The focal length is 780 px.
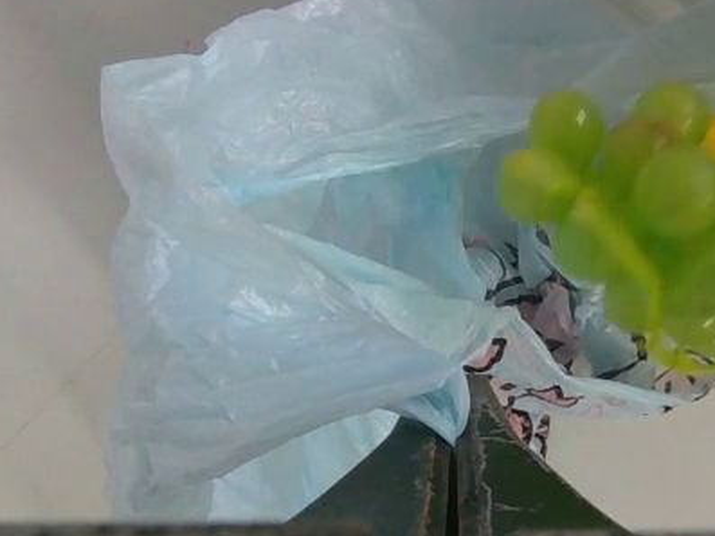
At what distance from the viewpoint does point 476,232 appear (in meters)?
0.330

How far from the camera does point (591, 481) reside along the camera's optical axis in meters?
0.349

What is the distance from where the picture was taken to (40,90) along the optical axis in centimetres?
46.8

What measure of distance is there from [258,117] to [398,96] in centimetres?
4.6

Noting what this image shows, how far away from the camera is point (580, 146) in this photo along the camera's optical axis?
171 millimetres

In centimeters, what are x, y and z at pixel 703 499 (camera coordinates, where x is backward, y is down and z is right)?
(-33.6, 10.7, 16.0)

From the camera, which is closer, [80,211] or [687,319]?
[687,319]

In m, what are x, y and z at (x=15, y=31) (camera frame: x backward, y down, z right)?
(-0.483, -0.137, -0.195)

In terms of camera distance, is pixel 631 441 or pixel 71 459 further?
pixel 71 459

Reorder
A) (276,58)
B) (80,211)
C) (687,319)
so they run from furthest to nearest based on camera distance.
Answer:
(80,211)
(276,58)
(687,319)

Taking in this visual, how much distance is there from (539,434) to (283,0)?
0.283 m

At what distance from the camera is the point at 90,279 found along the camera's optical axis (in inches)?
16.76

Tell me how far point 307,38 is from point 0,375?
0.909 ft

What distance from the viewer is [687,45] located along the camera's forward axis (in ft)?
0.718

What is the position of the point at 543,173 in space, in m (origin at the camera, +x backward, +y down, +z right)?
(-0.169, -0.021, 0.042)

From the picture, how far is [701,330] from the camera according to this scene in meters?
0.158

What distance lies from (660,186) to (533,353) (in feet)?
0.330

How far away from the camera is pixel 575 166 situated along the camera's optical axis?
0.170 m

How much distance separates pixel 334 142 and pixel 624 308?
101mm

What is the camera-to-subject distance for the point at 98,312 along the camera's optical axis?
16.51 inches

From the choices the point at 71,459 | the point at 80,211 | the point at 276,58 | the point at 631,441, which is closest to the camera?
the point at 276,58

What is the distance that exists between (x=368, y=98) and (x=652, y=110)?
0.300ft

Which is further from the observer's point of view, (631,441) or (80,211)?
(80,211)
